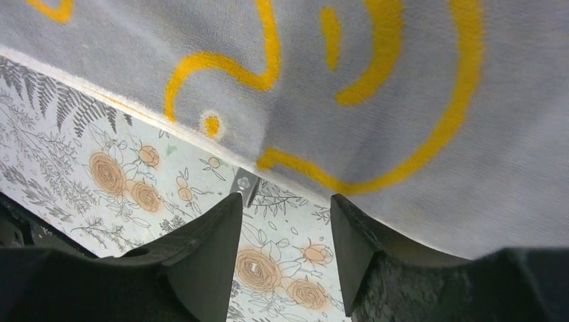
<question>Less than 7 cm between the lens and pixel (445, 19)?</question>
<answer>no</answer>
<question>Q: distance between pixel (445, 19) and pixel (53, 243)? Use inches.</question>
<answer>~16.2 in</answer>
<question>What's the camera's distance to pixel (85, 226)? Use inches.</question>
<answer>~11.2 in</answer>
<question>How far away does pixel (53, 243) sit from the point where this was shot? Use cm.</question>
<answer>~32.2 cm</answer>
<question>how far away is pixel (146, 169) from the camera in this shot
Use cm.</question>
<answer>~22.1 cm</answer>
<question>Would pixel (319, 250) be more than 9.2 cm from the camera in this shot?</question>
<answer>yes</answer>
